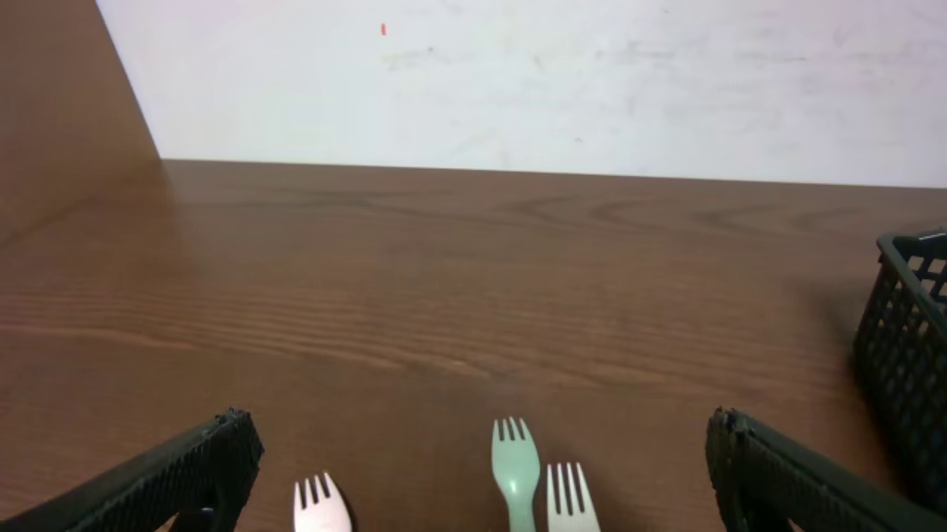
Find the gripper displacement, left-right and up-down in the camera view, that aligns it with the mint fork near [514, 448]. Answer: 0.8 in to the right and 5.5 in down in the end effector's frame.
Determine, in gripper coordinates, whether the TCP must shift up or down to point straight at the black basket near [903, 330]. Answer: For pointing at the black basket near [903, 330], the required vertical shift in the gripper's own frame is down.
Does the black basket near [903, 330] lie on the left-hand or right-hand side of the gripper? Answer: Right, that's it.
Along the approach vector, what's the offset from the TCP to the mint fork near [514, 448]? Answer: Looks like 5.0 in.
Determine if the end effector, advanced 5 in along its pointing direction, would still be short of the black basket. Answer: Yes
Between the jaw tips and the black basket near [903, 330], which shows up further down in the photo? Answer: In the photo, the jaw tips appear further down.
